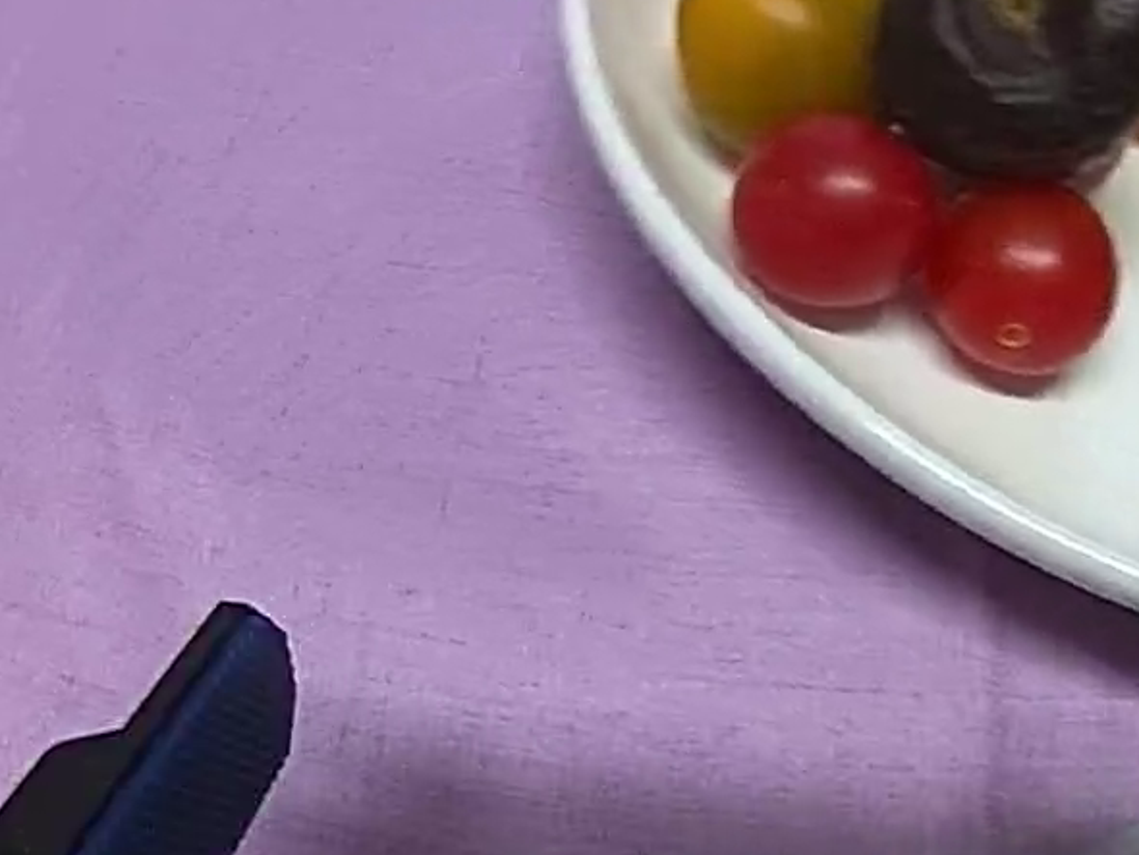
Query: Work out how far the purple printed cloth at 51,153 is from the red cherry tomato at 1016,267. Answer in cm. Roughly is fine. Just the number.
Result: 18
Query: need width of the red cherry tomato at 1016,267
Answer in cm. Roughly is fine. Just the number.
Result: 3
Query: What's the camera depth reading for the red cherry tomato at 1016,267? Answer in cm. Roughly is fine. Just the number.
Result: 17
